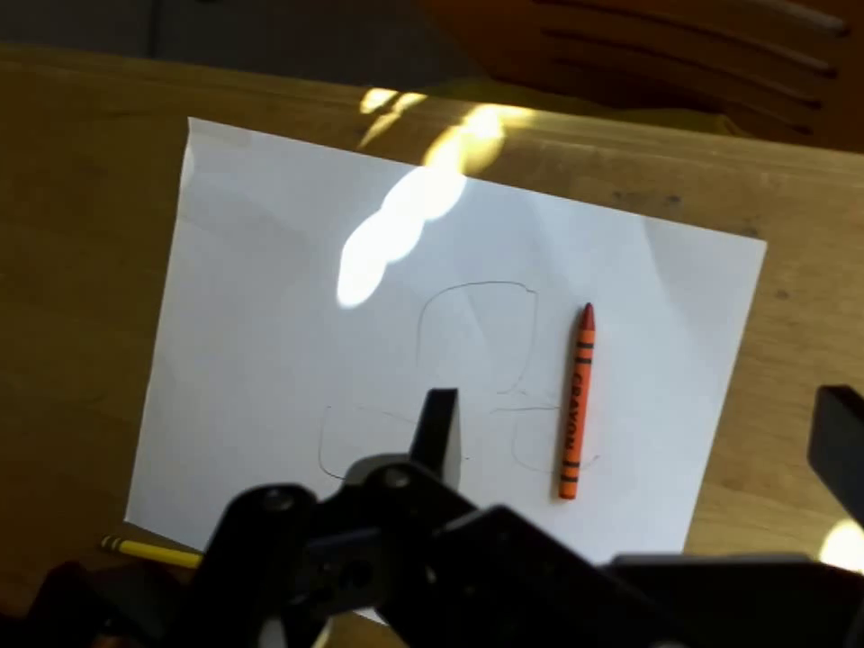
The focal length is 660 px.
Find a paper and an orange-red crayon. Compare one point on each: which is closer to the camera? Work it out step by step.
Paper: pixel (292, 372), depth ≈ 32.5 cm
Orange-red crayon: pixel (585, 338), depth ≈ 28.3 cm
Comparison: 28.3 < 32.5
Closer to the camera: orange-red crayon
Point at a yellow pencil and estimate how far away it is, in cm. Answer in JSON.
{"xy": [129, 545], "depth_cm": 34.7}
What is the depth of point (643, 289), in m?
0.283
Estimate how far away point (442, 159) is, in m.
0.303
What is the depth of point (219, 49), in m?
1.203
